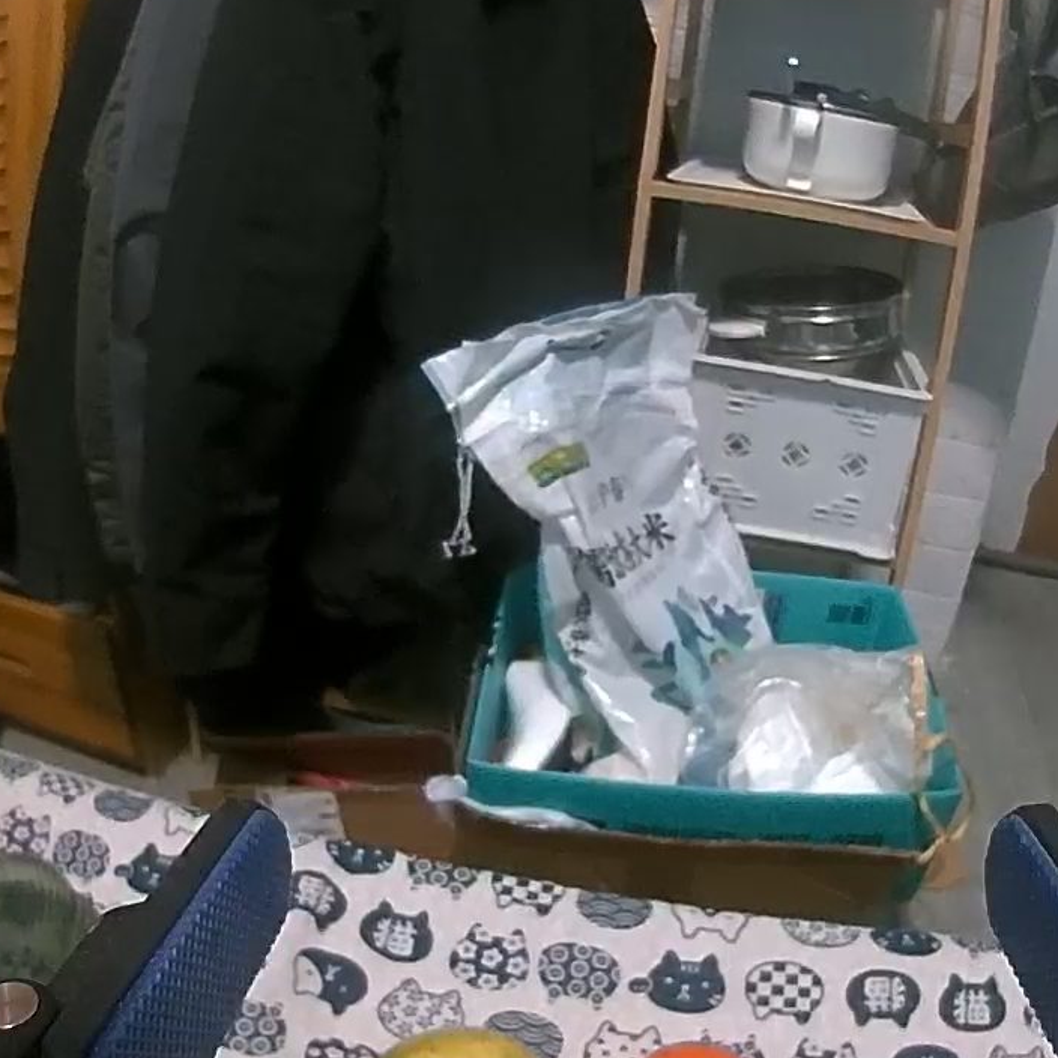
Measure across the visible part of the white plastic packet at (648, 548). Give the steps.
Actual span ≈ 28.5 cm
Edge pixels: (554, 319), (706, 687)
Apparent span = √((706 − 554)² + (687 − 319)²) = 398 px
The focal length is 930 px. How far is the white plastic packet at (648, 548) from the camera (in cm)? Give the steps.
Depth = focal length × actual span / apparent span = 930 × 28.5 / 398 = 66.6 cm
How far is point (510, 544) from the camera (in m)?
0.77
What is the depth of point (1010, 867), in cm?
10.3
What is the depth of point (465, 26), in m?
0.62
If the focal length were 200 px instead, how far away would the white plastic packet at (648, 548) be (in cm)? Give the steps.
Depth = focal length × actual span / apparent span = 200 × 28.5 / 398 = 14.3 cm
